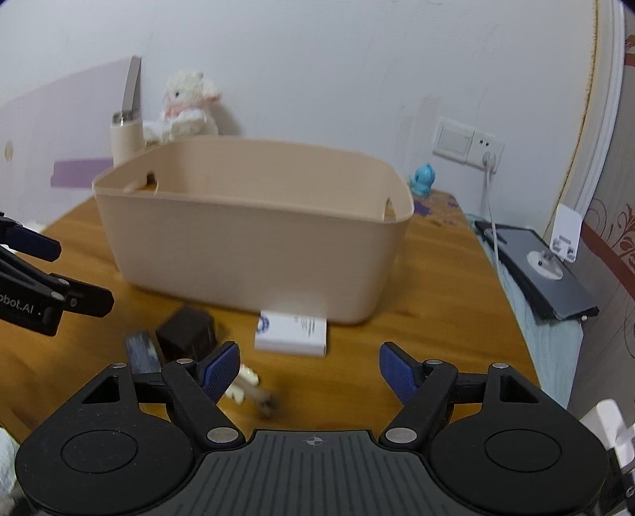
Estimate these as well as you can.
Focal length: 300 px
Prompt: Checking: how far is the spot at pixel 467,214 from my camera right now?
Response: 69.0 centimeters

Prompt: distance from camera to the spot at pixel 249,264?
Response: 22.9 centimeters

Prompt: Can you tell me which is farther away, the spot at pixel 543,366 or the spot at pixel 236,417?
Response: the spot at pixel 543,366

Prompt: Okay, the spot at pixel 513,282 versus the spot at pixel 241,381: which one's closer to the camera?
Response: the spot at pixel 241,381

Prompt: Give me the range from the camera to the spot at pixel 363,86.
Response: 58.6 centimeters

